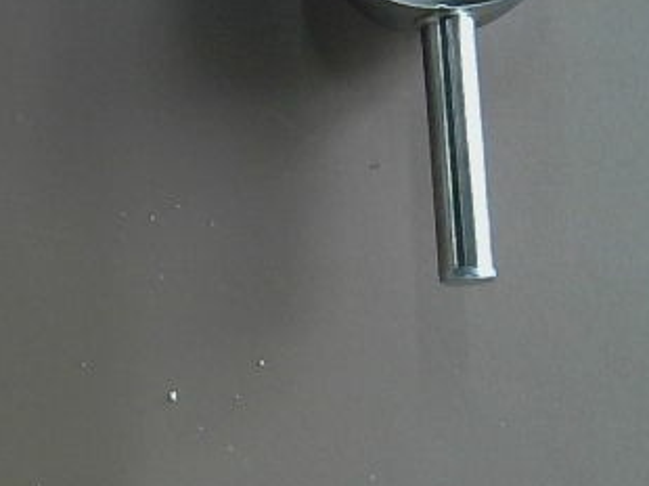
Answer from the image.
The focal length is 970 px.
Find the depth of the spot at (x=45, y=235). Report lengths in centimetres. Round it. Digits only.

38

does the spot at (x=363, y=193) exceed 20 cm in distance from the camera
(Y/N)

Y

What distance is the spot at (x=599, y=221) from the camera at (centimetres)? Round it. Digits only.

40

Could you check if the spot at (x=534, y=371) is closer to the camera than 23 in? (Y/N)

Y

